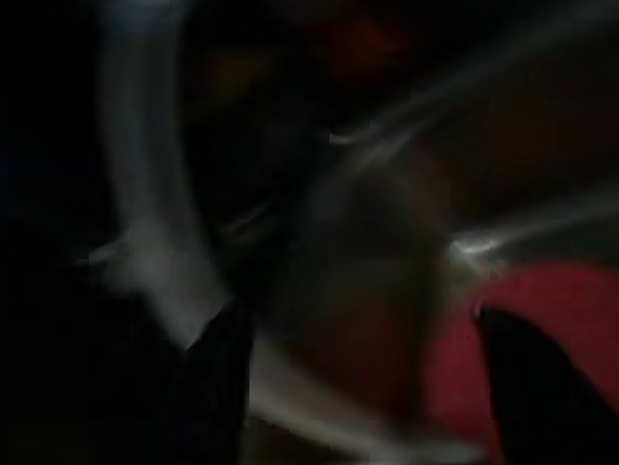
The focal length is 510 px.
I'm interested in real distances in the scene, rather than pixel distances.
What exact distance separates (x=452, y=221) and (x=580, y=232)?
12.1 cm

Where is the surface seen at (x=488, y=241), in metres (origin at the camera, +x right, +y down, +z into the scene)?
(0.183, 0.009, 0.515)

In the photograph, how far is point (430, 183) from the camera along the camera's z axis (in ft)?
1.690

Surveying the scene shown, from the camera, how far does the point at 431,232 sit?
51.7cm

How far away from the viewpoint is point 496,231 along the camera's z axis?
0.515 metres

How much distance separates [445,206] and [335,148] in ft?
0.421

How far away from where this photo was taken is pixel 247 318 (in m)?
0.105

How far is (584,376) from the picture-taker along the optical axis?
82 mm

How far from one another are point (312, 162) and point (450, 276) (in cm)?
18.1

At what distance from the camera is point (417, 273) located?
0.496 metres

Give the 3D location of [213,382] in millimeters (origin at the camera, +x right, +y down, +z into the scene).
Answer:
(-15, 24, 83)

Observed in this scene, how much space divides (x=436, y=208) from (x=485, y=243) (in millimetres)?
61

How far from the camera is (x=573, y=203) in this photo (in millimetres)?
479

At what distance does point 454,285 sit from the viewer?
485 millimetres

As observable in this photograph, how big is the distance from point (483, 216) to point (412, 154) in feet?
0.317

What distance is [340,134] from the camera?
529 mm

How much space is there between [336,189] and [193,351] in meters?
0.429

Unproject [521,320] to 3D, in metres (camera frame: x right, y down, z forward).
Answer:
(0.041, 0.017, 0.096)
